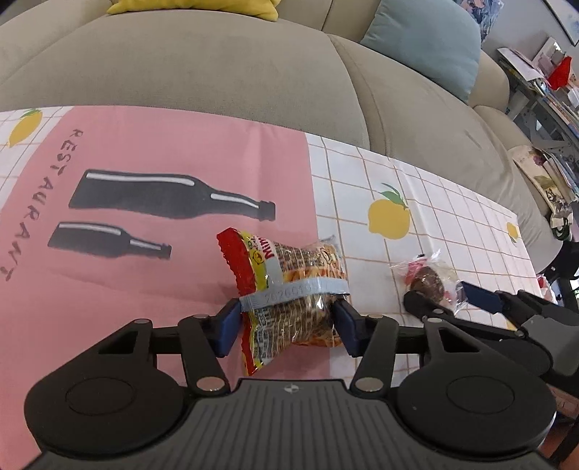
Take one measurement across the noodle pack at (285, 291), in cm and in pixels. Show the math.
Actual size ~ 6.0 cm
Edge pixels: (240, 301), (346, 278)
Apparent size = sqrt((346 - 240)**2 + (301 - 278)**2) = 108 px
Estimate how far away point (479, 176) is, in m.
0.435
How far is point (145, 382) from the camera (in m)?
0.055
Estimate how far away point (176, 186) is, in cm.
20.1
